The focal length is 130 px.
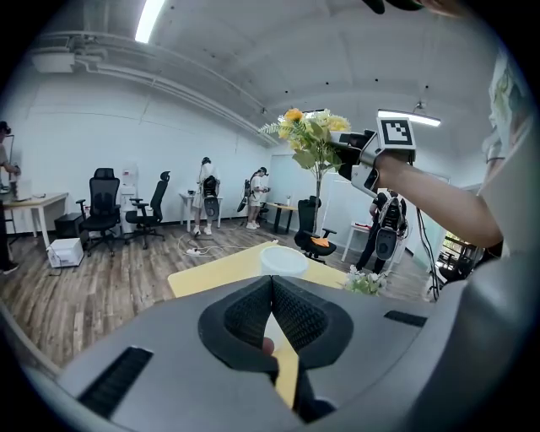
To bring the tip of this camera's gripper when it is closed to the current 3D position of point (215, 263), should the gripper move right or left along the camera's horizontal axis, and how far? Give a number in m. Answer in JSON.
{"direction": "left", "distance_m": 0.251}

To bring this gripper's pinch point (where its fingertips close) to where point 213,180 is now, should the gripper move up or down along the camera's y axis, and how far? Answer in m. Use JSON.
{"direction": "up", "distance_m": 0.685}

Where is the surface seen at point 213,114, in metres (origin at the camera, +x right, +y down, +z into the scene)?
(-1.593, -2.789, 2.903)

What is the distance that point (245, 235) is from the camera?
3035mm

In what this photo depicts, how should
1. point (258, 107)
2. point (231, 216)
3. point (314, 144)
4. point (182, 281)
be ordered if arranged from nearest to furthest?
point (314, 144)
point (182, 281)
point (258, 107)
point (231, 216)

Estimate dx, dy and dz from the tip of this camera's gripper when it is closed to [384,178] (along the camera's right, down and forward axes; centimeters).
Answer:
(20.2, -11.7, 7.6)

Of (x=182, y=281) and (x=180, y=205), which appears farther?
(x=180, y=205)

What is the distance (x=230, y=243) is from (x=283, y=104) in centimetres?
413.3

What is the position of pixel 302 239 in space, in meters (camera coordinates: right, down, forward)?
(0.488, 0.399, 1.895)

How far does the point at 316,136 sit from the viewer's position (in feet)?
0.820

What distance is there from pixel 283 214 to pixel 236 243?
7.750 feet

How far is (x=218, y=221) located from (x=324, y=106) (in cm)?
449.3

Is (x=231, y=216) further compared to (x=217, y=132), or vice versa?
(x=231, y=216)

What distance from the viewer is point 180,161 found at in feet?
8.589

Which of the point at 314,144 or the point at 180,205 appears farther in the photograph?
the point at 180,205

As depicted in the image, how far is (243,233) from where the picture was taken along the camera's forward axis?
10.439 ft

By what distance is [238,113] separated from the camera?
322.8 centimetres

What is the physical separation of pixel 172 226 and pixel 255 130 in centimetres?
359.6

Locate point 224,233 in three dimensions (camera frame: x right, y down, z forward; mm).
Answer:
(-1107, 483, 2927)

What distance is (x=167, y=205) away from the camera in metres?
2.582

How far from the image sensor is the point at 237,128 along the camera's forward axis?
143.39 inches

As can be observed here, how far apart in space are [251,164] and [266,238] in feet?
9.077

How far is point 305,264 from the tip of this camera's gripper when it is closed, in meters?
0.115

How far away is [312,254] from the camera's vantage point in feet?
7.259

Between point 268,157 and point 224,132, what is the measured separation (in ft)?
6.872

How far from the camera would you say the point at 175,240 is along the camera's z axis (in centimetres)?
207.0

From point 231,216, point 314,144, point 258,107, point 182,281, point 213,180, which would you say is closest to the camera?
point 314,144
